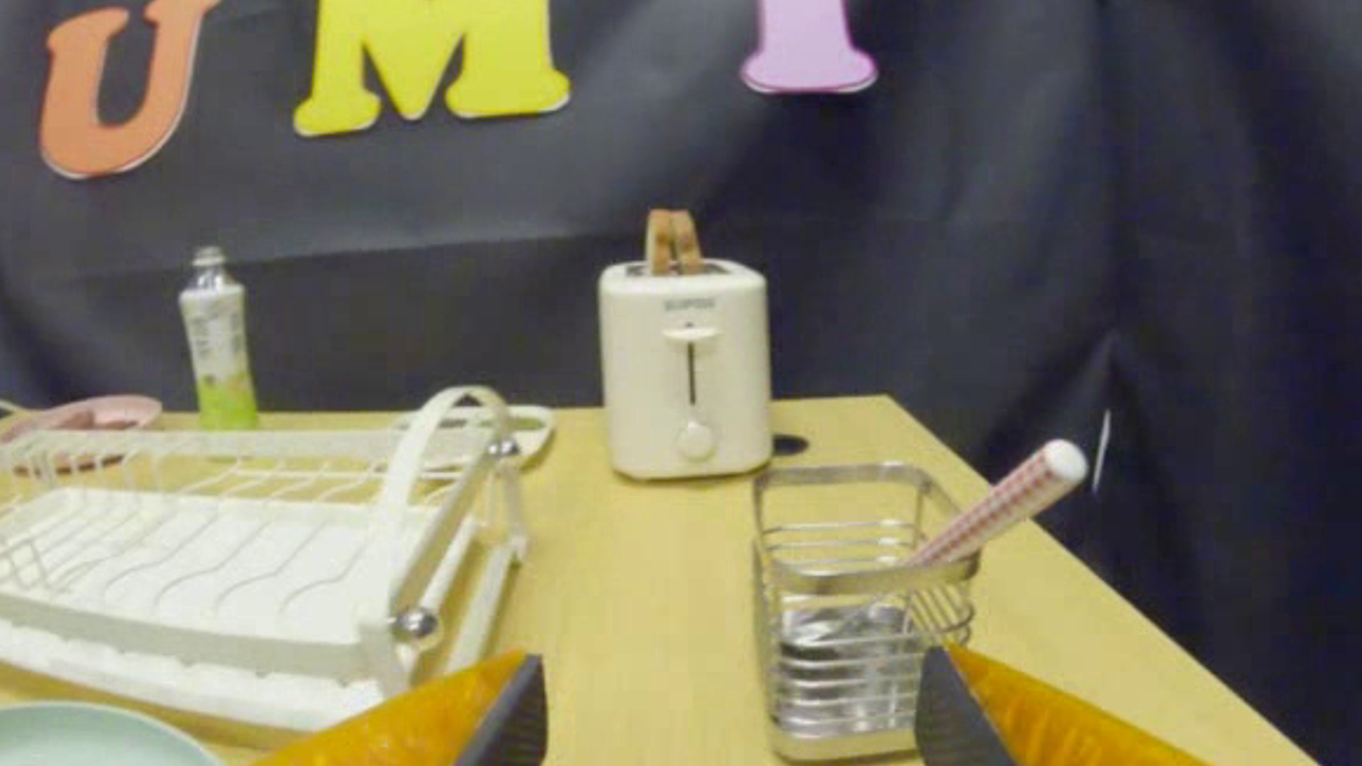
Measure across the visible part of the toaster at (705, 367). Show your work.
Physical size: about 12.1 cm
Opposite edges: (601, 373), (768, 365)
Apparent size = sqrt((768 - 601)^2 + (373 - 365)^2) = 167 px
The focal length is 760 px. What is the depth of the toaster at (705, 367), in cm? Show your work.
Distance = focal length * physical size / apparent size = 760 * 12.1 / 167 = 55.1 cm
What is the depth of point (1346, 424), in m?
0.505
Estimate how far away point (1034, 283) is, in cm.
92.3
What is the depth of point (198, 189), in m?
0.733
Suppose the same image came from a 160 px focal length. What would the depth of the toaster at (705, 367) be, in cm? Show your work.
Distance = focal length * physical size / apparent size = 160 * 12.1 / 167 = 11.6 cm
